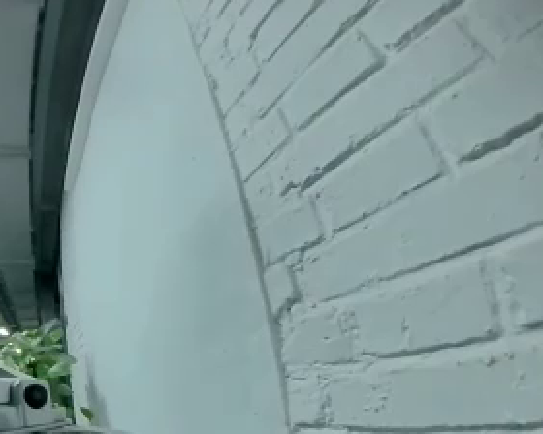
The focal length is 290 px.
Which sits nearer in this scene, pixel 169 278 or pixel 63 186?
pixel 169 278

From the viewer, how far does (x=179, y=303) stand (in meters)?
0.52

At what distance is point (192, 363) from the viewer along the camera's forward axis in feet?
1.51

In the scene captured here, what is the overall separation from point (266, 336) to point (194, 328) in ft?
0.60

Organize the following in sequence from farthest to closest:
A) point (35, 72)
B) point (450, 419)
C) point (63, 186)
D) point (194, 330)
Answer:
1. point (63, 186)
2. point (35, 72)
3. point (194, 330)
4. point (450, 419)

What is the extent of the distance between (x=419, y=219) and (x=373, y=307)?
0.275 feet

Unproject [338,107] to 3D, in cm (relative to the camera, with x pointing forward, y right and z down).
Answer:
(31.9, 6.9, -11.2)

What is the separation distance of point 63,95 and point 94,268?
133.5 centimetres

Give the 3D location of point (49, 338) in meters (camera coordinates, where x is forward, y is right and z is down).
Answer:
(1.105, -1.109, 0.555)

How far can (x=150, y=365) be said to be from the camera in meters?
0.60

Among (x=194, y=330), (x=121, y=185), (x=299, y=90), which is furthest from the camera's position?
(x=121, y=185)

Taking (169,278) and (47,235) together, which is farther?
(47,235)

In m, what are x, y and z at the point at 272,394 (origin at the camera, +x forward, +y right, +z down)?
(0.320, 0.011, 0.213)

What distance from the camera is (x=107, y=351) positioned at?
3.001 feet

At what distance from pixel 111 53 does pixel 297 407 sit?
5.111 ft

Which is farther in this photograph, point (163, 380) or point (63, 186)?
point (63, 186)

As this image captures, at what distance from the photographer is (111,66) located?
119.6 cm

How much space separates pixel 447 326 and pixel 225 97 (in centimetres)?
42.5

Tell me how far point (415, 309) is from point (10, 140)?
2489 millimetres

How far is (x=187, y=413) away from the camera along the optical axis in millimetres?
454

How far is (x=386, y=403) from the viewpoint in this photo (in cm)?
22.9

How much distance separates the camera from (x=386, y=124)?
0.915 feet

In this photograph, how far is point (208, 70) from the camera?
52.9cm
